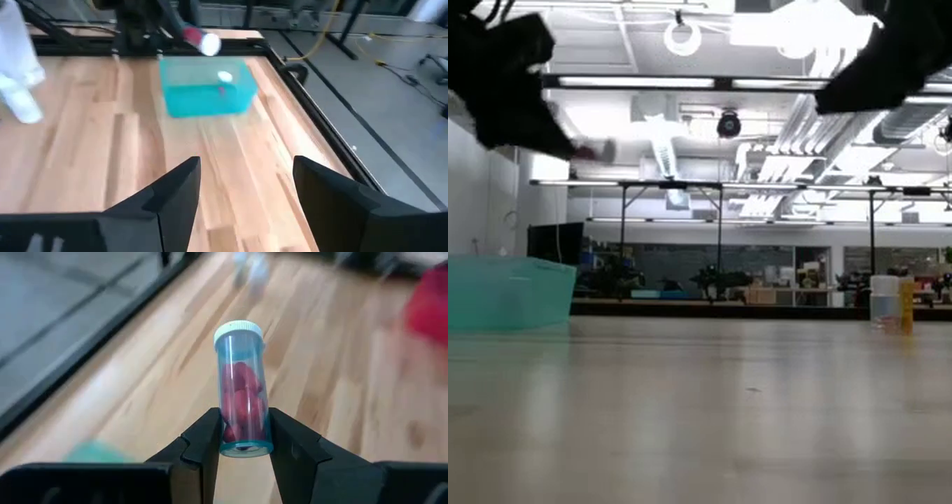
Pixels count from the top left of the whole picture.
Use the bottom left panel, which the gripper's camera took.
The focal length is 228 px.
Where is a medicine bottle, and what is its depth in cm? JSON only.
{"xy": [242, 388], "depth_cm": 9.9}
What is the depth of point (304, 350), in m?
0.39
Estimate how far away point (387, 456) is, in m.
0.29
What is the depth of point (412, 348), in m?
0.40
